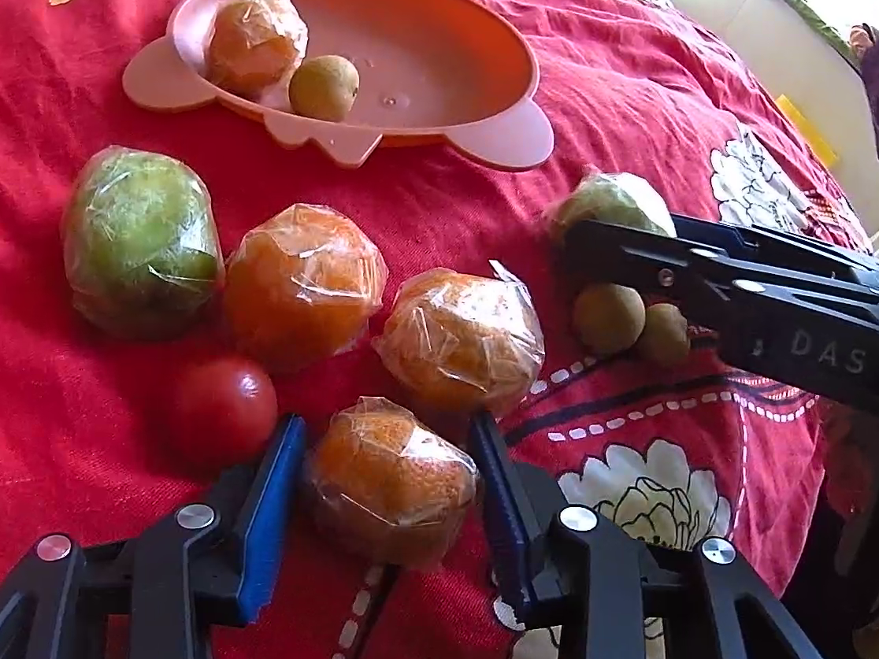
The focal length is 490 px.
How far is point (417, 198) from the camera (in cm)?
16.0
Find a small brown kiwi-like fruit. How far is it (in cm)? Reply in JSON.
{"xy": [610, 313], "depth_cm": 14.8}
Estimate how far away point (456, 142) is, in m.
0.151
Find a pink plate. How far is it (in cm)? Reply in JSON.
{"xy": [443, 68], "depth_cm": 20.7}
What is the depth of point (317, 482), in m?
0.098
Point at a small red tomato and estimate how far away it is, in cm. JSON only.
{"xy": [224, 412], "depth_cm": 10.2}
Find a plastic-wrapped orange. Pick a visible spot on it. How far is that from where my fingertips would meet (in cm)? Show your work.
Where the fingertips would meet: pixel (382, 436), depth ≈ 13.1 cm
Plastic-wrapped orange: pixel (303, 288), depth ≈ 10.7 cm
Ahead = object depth - fingertip depth = 10.7 - 13.1 = -2.4 cm
Right of the fingertips ≈ -1.7 cm
Down from the fingertips ≈ -4.0 cm
Distance = sqrt(ahead^2 + right^2 + down^2) = sqrt((-2.4)^2 + (-1.7)^2 + (-4.0)^2) = 5.0 cm
